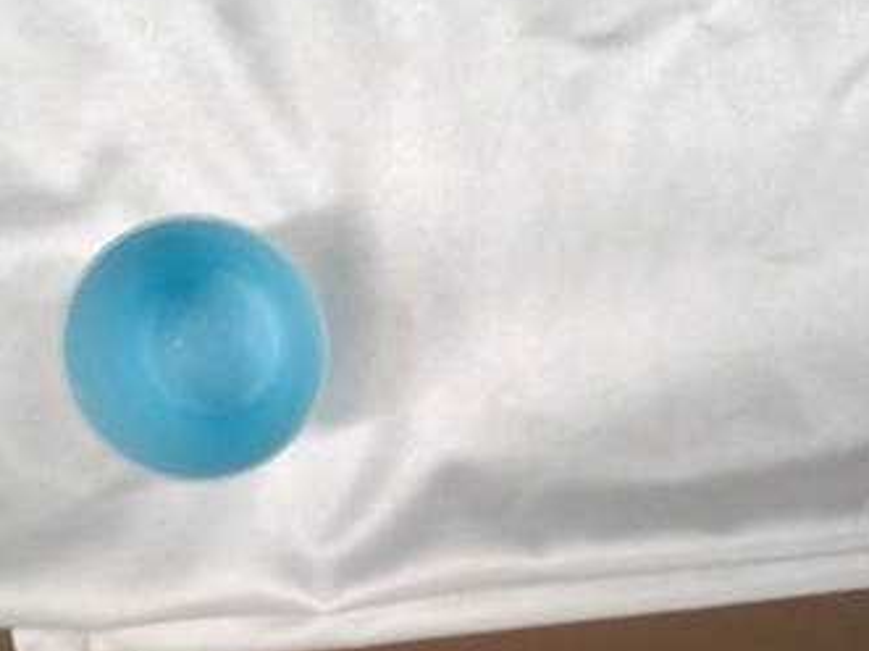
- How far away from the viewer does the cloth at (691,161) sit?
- Around 364 mm.
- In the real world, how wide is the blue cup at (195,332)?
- Around 76 mm.
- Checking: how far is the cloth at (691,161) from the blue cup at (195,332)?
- Around 197 mm.
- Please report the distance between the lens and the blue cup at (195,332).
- Around 298 mm.
